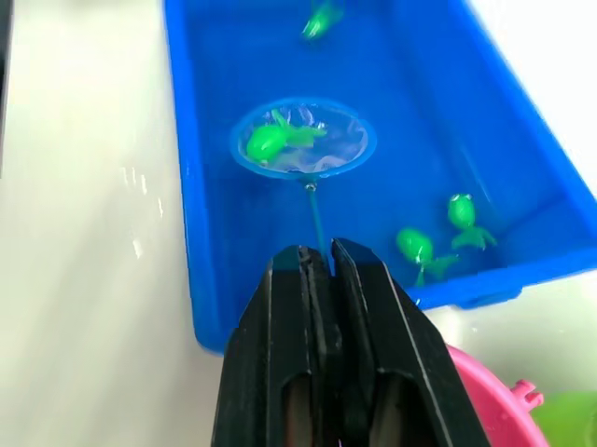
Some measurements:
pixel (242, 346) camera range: 62mm.
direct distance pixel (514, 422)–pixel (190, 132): 196mm.
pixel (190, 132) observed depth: 196mm.
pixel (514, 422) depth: 137mm.
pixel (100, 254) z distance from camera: 244mm.
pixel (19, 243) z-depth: 246mm.
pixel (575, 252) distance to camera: 164mm.
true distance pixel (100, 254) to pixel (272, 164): 140mm.
